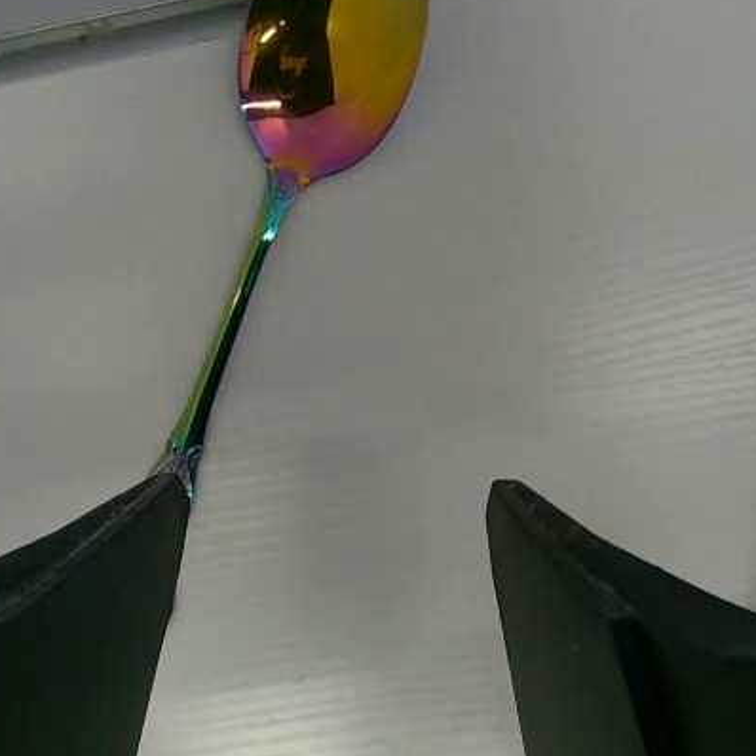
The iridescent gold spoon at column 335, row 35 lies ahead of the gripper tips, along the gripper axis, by 82 mm.
